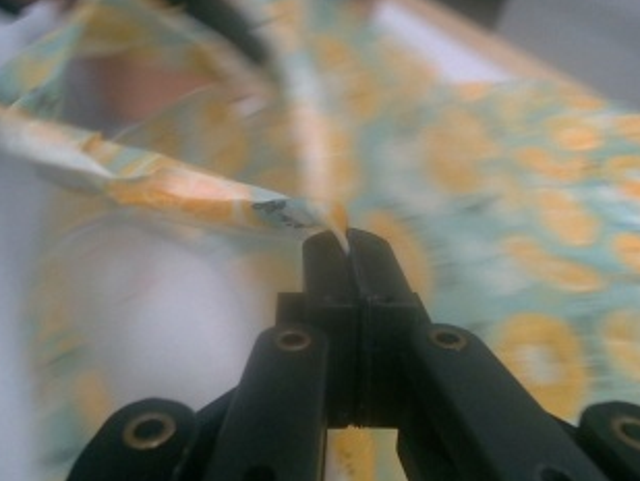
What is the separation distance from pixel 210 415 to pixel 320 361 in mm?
17

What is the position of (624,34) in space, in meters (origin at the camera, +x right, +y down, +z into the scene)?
(0.977, -0.662, 1.479)

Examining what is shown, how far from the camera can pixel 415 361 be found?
6.9 centimetres

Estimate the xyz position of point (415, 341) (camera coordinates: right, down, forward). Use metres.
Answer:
(0.015, 0.016, 0.072)

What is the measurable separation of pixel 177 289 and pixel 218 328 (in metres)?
0.035

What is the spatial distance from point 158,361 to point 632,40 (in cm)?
179.3

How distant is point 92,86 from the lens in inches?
12.61

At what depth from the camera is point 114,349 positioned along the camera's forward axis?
0.221 m

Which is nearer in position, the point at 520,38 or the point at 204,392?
the point at 204,392

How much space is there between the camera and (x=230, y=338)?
23.2 cm

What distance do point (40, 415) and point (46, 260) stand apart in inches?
3.57

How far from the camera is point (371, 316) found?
7.9 cm

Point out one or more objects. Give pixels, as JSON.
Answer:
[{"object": "bag", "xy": [589, 202]}]

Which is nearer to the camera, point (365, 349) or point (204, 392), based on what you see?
point (365, 349)

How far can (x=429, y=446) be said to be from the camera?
6.6 centimetres

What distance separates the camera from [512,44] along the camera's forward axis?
1.757 meters

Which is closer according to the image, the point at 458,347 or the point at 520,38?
the point at 458,347

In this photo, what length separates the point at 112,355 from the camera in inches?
8.62
